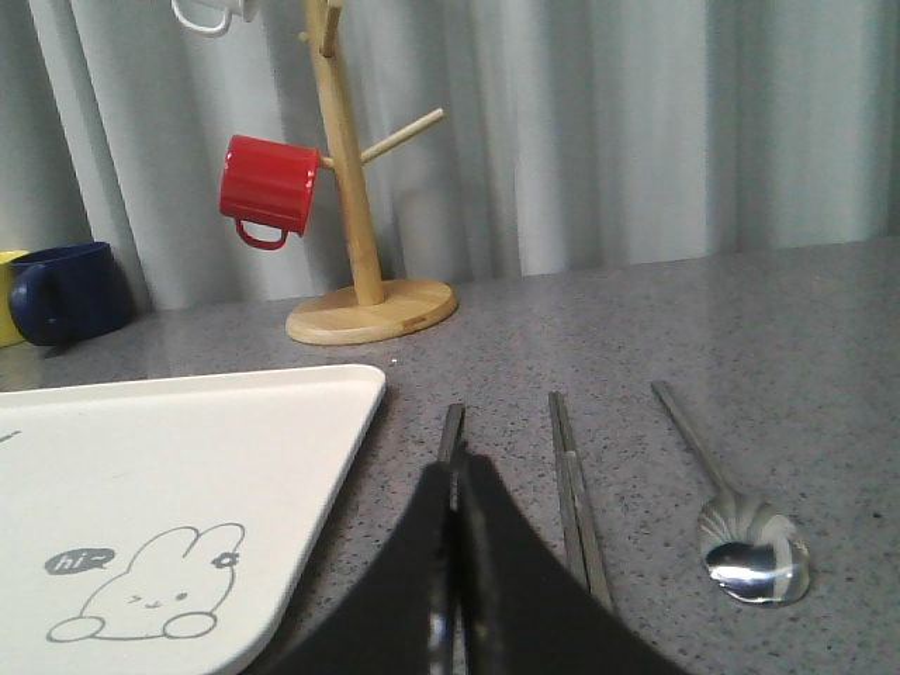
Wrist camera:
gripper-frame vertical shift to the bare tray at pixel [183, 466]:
13.9 cm down.
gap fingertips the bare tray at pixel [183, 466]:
31.0 cm.
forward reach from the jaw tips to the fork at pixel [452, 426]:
24.6 cm.
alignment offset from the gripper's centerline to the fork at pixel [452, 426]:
0.1 cm to the left; 12.1 cm down.
